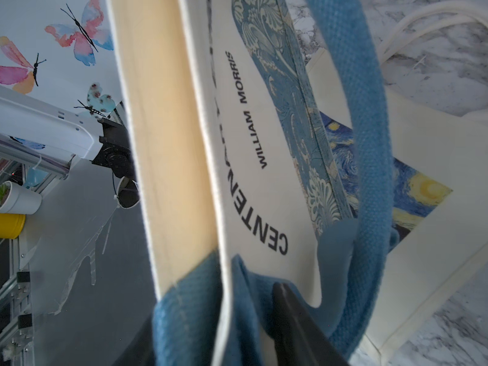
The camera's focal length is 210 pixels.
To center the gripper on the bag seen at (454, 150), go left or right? right
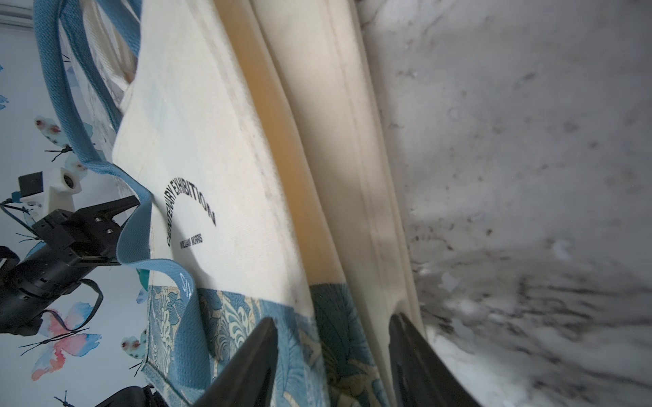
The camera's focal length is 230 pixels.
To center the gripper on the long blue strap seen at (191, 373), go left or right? left
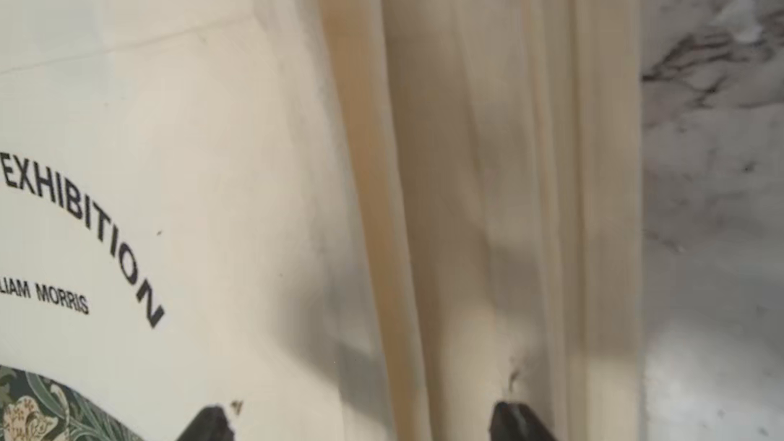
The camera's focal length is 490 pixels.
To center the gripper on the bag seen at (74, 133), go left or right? left
